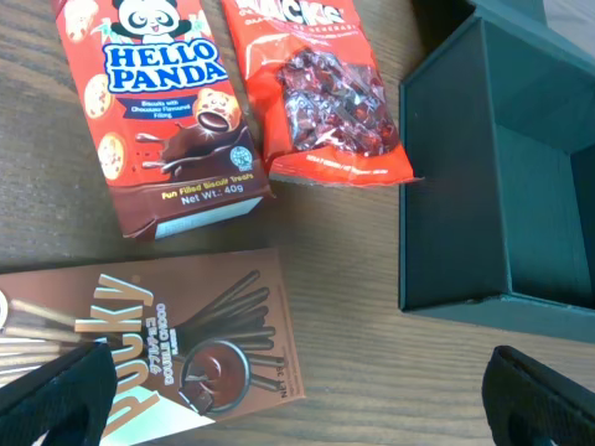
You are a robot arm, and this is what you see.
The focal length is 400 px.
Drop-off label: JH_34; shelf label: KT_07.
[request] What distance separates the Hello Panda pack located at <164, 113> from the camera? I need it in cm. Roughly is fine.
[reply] about 19 cm
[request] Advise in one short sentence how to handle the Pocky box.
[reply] Grip it gently by its edges so the carton and the thin biscuit sticks inside aren't crushed.
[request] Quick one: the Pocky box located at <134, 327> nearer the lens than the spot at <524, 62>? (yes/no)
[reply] yes
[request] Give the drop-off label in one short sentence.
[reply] The drop-off label is JH_34.
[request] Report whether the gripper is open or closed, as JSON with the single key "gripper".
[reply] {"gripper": "open"}
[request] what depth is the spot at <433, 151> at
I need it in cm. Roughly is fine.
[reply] about 27 cm
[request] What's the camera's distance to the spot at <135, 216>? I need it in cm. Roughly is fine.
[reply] about 18 cm
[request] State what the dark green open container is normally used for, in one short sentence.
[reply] It is normally used for holding or sorting small items.
